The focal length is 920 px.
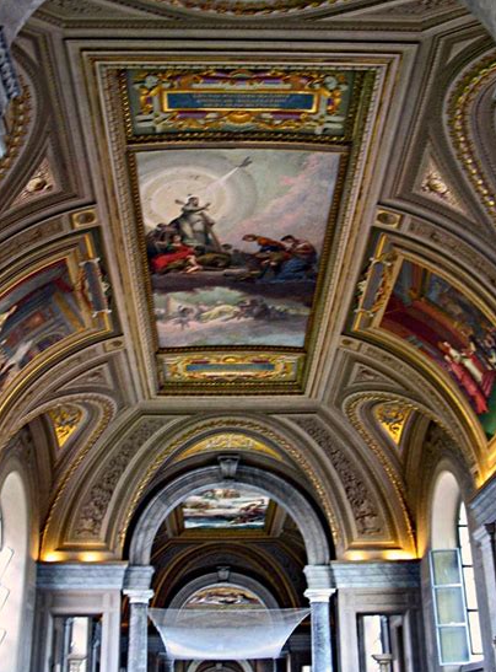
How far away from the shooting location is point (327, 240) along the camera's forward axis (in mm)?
11512

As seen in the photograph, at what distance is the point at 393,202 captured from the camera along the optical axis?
10539 mm

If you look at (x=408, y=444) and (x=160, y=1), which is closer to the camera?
(x=160, y=1)

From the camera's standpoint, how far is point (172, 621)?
66.1 ft

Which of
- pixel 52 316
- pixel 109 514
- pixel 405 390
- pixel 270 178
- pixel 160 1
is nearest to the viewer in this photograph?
pixel 160 1

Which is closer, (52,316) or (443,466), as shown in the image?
(52,316)

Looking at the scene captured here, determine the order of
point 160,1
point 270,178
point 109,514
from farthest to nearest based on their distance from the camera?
point 109,514
point 270,178
point 160,1

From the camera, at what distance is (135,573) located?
1734 cm

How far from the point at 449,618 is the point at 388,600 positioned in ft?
7.07

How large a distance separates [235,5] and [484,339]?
5.61 meters

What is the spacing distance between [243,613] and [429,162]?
13609 mm

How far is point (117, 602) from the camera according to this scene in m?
16.7

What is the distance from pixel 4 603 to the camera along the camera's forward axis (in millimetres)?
15283

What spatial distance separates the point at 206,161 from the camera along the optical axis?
10148 mm

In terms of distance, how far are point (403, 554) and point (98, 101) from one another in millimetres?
11248

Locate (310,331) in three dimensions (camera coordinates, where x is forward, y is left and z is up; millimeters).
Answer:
(14165, -954, 76)

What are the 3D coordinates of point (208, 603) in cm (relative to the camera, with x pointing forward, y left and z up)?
(3192, 138, -922)

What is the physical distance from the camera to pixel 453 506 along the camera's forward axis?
16.1 metres

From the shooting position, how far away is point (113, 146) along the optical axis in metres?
9.56

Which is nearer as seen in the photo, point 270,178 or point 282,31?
point 282,31

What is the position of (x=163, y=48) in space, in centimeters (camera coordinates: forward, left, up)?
(835, 77, 263)

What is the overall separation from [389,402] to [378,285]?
4253 mm

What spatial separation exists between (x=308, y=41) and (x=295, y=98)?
98cm
